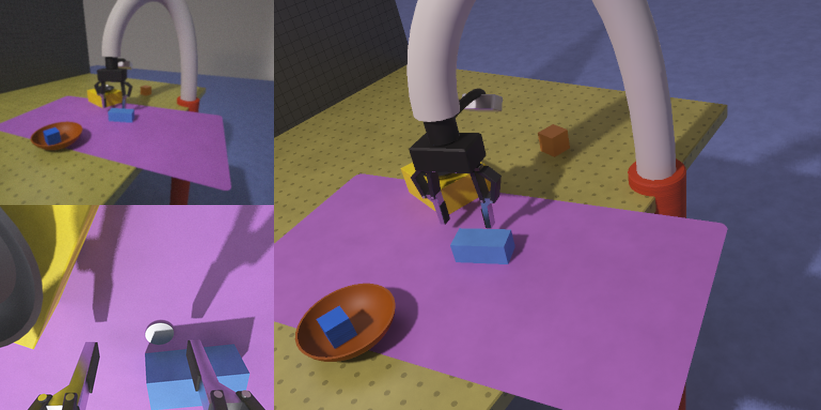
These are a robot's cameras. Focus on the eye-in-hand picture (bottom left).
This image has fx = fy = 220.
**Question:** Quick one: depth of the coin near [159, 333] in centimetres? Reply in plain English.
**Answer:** It's roughly 18.2 cm from the lens.

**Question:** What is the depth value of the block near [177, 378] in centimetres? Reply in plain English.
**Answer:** Estimated at 17.2 cm.

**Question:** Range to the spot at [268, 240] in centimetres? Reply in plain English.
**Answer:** Close to 14.2 cm.

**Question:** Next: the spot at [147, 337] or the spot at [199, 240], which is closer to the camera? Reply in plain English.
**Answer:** It looks like the spot at [199, 240] is nearer.

